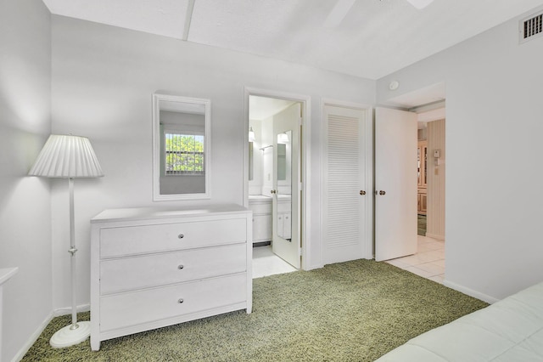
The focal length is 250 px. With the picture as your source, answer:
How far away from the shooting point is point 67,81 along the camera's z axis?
83.5 inches

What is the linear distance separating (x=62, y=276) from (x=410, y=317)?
9.60 ft

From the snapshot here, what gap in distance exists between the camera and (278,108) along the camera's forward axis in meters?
3.97

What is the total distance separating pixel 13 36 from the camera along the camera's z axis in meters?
1.59

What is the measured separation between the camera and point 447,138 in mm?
2699

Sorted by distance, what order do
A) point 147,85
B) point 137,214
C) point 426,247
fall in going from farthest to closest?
1. point 426,247
2. point 147,85
3. point 137,214

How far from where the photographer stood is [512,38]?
2.18m

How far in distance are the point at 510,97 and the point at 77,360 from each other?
3.87 meters

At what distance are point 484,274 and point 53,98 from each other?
413 cm

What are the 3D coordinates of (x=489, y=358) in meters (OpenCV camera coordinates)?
(0.70, 0.56, 0.80)

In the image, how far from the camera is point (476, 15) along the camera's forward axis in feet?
6.92

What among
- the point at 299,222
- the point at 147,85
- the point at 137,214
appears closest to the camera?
the point at 137,214

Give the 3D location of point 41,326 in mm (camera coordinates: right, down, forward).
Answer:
(-1733, 1095, 1897)

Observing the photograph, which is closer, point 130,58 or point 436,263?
point 130,58

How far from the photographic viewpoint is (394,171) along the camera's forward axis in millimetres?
3471

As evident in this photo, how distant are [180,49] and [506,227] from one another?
341cm

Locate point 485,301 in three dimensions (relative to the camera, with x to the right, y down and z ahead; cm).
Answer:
(199, 111, 234)

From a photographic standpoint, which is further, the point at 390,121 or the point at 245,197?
the point at 390,121

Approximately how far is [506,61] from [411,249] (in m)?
2.50

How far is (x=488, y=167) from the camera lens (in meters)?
2.34

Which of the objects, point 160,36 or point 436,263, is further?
point 436,263

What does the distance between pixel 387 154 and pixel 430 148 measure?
7.37 feet

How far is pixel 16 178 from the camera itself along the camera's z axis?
1.64 m
